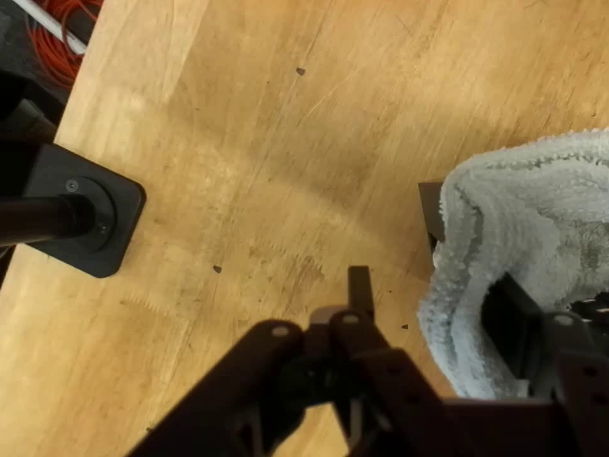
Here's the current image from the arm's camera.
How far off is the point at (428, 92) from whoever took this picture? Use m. Approximately 0.315 m.
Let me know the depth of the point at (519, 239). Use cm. It's about 15.7 cm away.
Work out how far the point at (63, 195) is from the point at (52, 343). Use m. Looks like 0.121 m.
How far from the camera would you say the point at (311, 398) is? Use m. It's 0.118 m away.
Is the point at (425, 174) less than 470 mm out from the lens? Yes
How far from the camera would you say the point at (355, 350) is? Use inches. 4.2 in from the camera.
